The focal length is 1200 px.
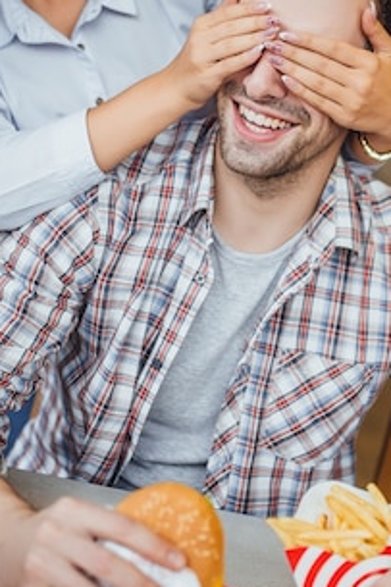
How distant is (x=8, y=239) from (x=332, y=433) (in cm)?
49

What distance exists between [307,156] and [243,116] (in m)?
0.10

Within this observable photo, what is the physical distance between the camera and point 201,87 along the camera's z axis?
1.41m

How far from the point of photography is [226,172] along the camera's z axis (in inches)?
62.4

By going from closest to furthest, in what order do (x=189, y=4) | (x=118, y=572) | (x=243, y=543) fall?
(x=118, y=572), (x=243, y=543), (x=189, y=4)

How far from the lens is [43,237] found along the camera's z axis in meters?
1.52

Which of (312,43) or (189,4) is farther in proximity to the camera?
(189,4)

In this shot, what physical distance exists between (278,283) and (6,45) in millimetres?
568

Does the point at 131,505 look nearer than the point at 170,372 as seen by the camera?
Yes

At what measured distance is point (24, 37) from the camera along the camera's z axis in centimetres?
177

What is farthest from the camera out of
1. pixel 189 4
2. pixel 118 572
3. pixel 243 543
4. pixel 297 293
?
pixel 189 4

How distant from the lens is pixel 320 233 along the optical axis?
61.9 inches

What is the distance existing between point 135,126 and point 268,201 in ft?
0.70

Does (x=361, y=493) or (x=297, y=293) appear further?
(x=297, y=293)

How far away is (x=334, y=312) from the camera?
156cm

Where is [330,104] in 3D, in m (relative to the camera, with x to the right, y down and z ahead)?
(0.16, -0.22, 1.41)

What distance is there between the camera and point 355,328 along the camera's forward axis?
1563 millimetres

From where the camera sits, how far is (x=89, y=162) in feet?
4.95

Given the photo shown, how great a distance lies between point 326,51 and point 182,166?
0.96 ft

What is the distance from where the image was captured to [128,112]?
4.87 ft

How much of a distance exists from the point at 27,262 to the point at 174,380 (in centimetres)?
25

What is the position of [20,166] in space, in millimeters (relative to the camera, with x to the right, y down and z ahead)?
(-222, -161, 1516)

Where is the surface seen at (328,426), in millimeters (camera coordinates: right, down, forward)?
(174, 173, 1580)
